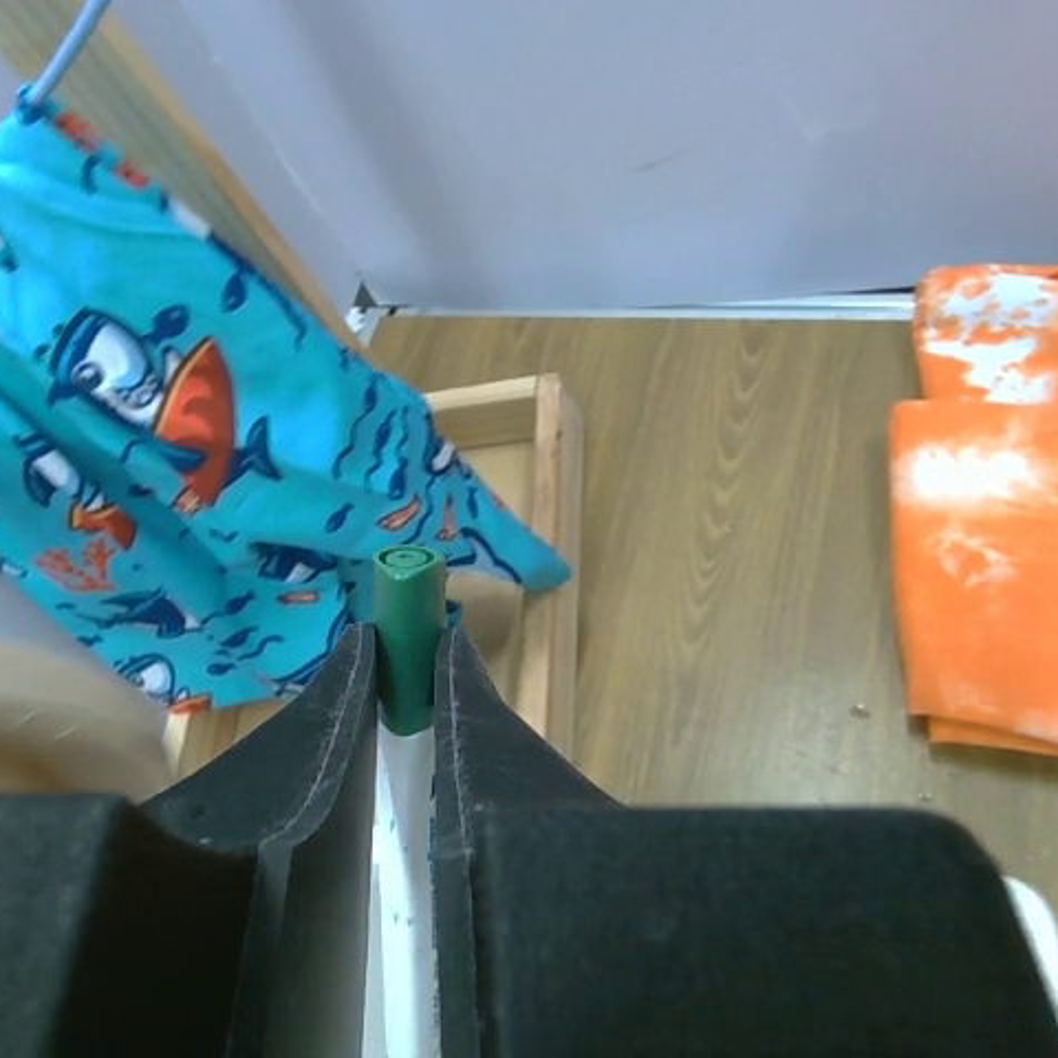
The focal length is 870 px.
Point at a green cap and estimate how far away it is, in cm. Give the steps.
Position in the image: (411, 574)
Edge pixels: (411, 547), (411, 732)
Size in pixels = 732 − 547 = 185 px
True size ≈ 3.0 cm
Depth = focal length × true size / size in pixels = 870 × 3.0 / 185 = 14.1 cm
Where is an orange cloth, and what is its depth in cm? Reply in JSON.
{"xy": [1023, 450], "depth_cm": 41.4}
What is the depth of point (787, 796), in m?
0.42
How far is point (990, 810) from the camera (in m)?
0.39
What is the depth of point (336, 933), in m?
0.09
